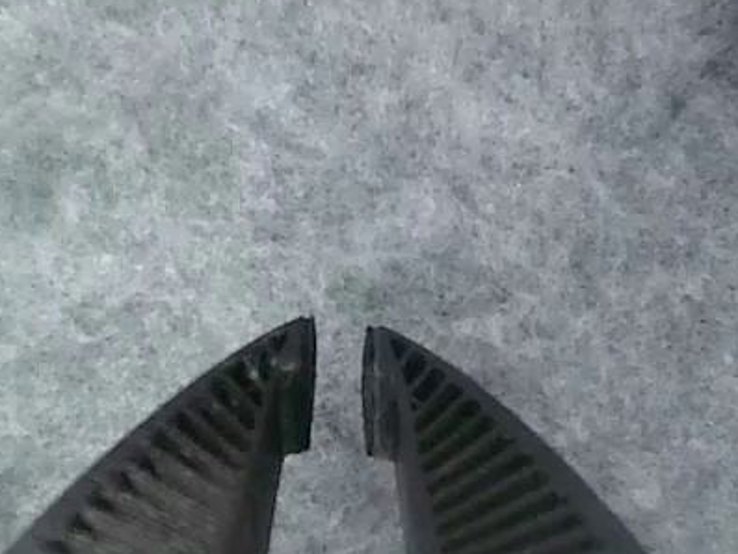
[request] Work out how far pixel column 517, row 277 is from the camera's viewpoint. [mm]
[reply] About 146 millimetres.
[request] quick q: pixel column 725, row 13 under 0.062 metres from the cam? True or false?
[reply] False
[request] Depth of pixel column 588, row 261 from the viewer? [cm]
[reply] About 14.7 centimetres from the camera.
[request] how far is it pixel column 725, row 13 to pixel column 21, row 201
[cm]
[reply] Estimated: 12.7 centimetres.
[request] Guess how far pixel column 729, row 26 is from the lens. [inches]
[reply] 5.9 inches from the camera.
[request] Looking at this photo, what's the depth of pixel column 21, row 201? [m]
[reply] 0.139 metres, roughly.
